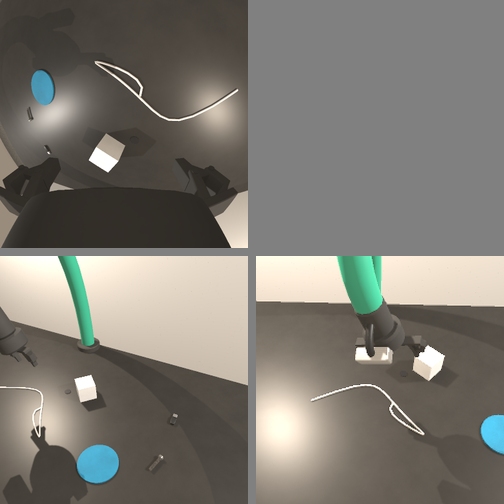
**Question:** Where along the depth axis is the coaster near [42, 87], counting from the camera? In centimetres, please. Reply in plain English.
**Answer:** The estimated depth of the coaster near [42, 87] from the camera is 26.1 cm.

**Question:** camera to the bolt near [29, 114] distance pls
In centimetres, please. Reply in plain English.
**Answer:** The distance between the lens and the bolt near [29, 114] is 32.6 cm.

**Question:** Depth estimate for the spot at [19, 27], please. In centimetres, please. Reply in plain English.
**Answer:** In this image, the depth of the spot at [19, 27] is roughly 18.7 cm.

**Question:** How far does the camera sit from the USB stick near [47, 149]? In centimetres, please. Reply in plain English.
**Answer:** The distance between the lens and the USB stick near [47, 149] is 38.2 cm.

